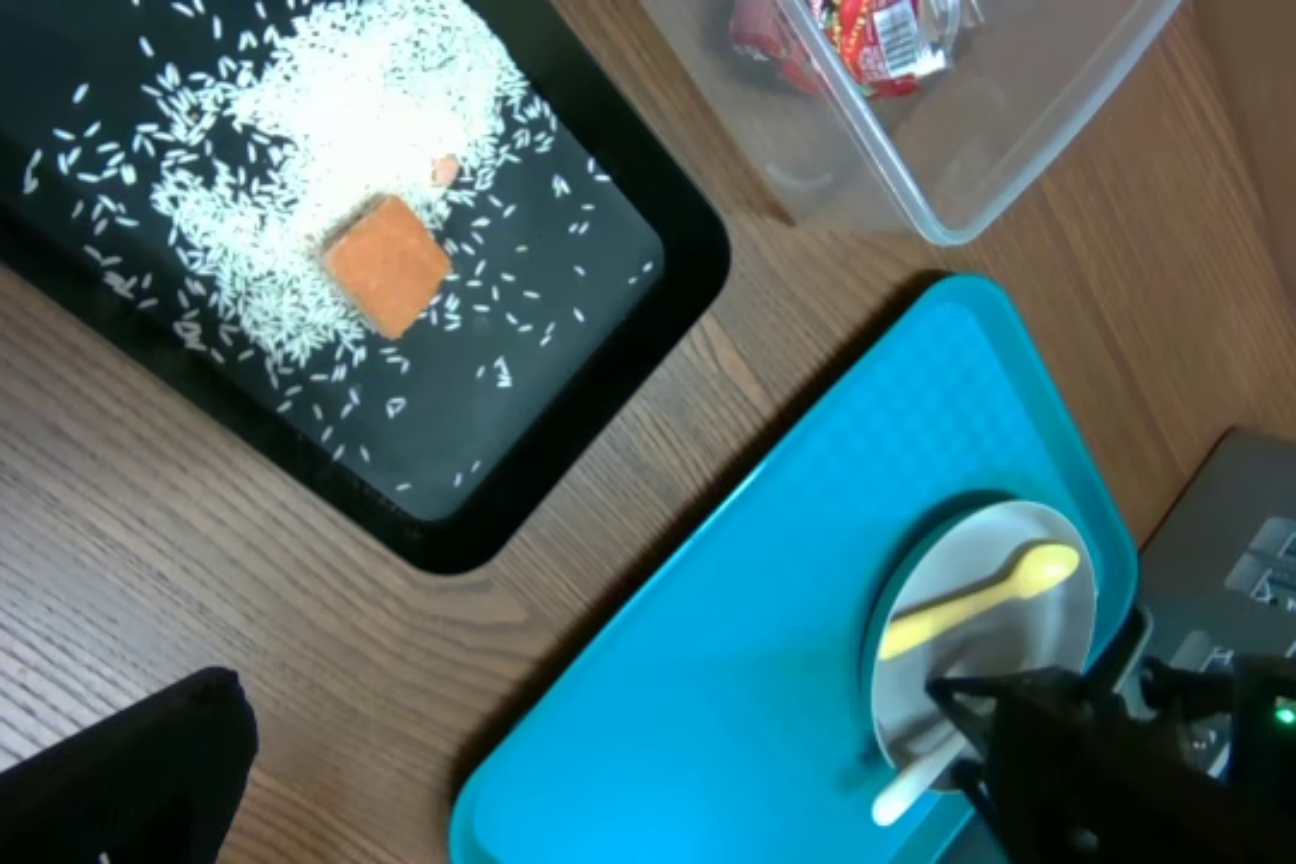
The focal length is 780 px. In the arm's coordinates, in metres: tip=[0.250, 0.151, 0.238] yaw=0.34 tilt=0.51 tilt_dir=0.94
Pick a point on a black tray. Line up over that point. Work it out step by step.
Black tray: pixel (510, 435)
Where the gripper would land: (366, 417)
Error right in the picture ≈ 0.060 m
Error up in the picture ≈ -0.012 m
Picture right, in the arm's axes = (cos(yaw), sin(yaw)) = (cos(0.34), sin(0.34)) = (0.943, 0.333)
Picture up, in the arm's axes = (-sin(yaw), cos(yaw)) = (-0.333, 0.943)
Move = error right × picture right + error up × picture up = 0.060 × (0.943, 0.333) + (-0.012) × (-0.333, 0.943) = (0.061, 0.009) m
Target = tip + move = (0.250, 0.151) + (0.061, 0.009) = (0.311, 0.160) m
Length of the move = √(0.061² + 0.009²) = 0.062 m
Already lined up (within 0.02 m)? 0.062 ≥ 0.02, so no
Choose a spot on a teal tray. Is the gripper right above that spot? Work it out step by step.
Teal tray: pixel (692, 754)
Where the gripper would land: (366, 417)
Error right in the picture ≈ 0.157 m
Error up in the picture ≈ -0.191 m
Picture right, in the arm's axes = (cos(yaw), sin(yaw)) = (cos(0.34), sin(0.34)) = (0.943, 0.333)
Picture up, in the arm's axes = (-sin(yaw), cos(yaw)) = (-0.333, 0.943)
Move = error right × picture right + error up × picture up = 0.157 × (0.943, 0.333) + (-0.191) × (-0.333, 0.943) = (0.212, -0.128) m
Target = tip + move = (0.250, 0.151) + (0.212, -0.128) = (0.462, 0.023) m
Length of the move = √(0.212² + (-0.128)²) = 0.248 m
Lined up (within 0.02 m)? 0.248 ≥ 0.02, so no
